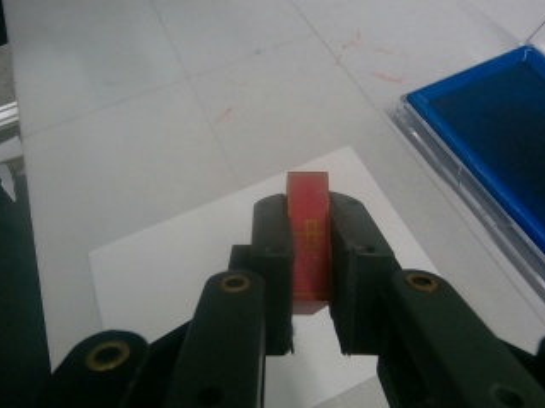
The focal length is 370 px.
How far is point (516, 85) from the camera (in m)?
0.198
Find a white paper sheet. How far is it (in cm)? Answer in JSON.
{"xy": [154, 267], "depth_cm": 17.8}
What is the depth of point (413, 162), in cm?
19.6
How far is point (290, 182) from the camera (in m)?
0.104
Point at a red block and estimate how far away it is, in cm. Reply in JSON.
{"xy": [309, 192], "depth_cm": 10.1}
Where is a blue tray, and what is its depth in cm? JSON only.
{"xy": [539, 140], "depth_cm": 18.1}
